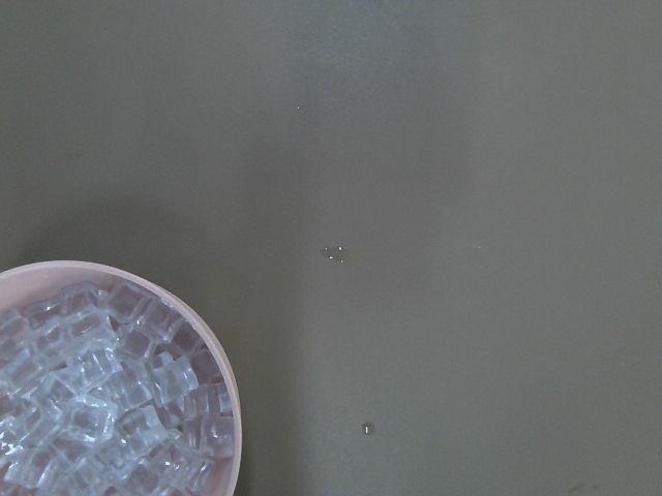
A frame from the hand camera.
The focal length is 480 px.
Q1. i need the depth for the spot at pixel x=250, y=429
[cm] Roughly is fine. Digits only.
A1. 36

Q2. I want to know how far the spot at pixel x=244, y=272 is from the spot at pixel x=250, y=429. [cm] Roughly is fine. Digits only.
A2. 12

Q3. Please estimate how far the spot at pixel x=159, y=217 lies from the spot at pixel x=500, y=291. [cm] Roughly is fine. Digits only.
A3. 27

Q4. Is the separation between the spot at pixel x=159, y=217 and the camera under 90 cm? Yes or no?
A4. yes

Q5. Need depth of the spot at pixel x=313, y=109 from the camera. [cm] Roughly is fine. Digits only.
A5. 37

